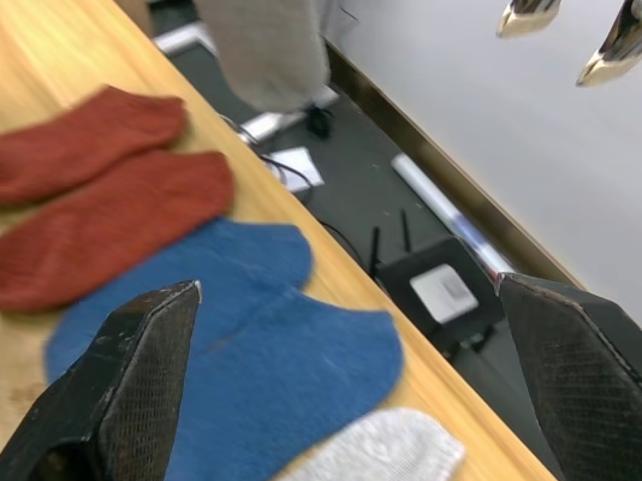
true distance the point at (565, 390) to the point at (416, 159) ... 1227 mm
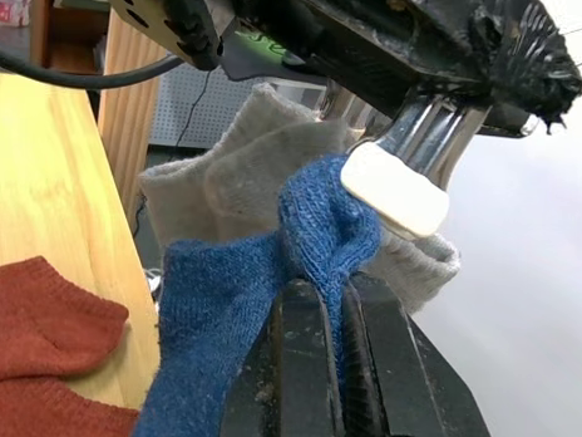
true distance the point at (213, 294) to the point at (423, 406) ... 66 mm
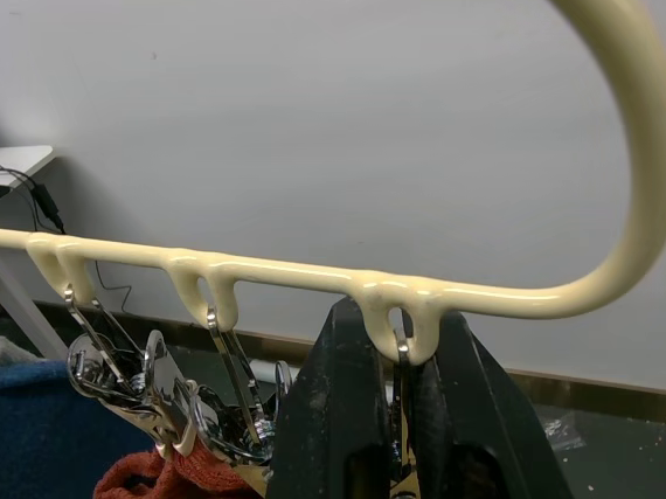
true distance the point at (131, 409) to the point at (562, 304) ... 97 mm
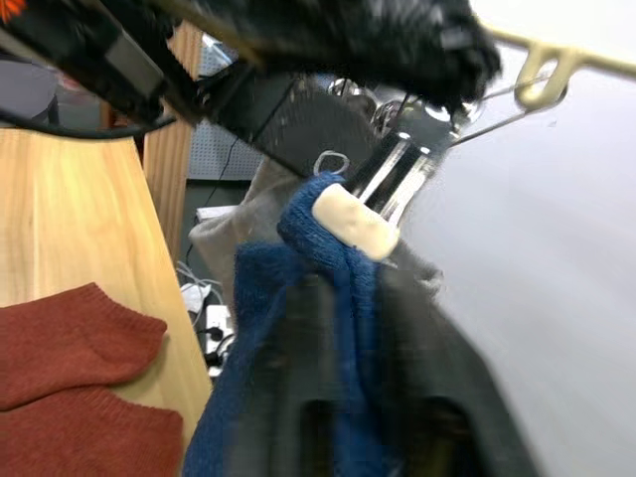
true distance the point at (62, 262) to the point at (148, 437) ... 183 mm
